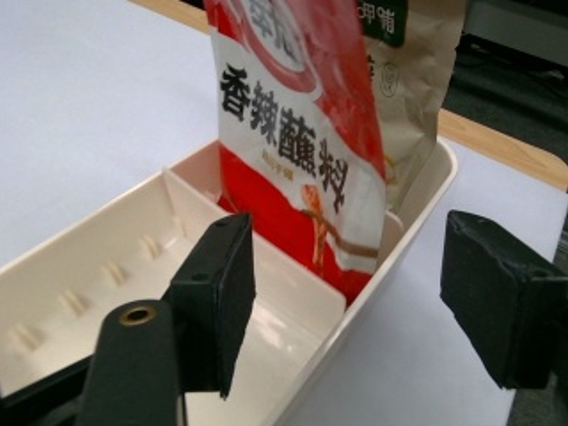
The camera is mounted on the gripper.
The distance between the lens and the spot at x=442, y=48 is 0.156 metres.
The photo places the spot at x=536, y=173 at a depth of 0.346 metres.
Measured from the camera, the spot at x=45, y=75 is 0.386 metres away.
Out of the spot at x=359, y=82 and the spot at x=268, y=134, the one further from the camera is the spot at x=268, y=134.
Along the camera's viewing axis, the spot at x=39, y=100 is 0.361 metres out.
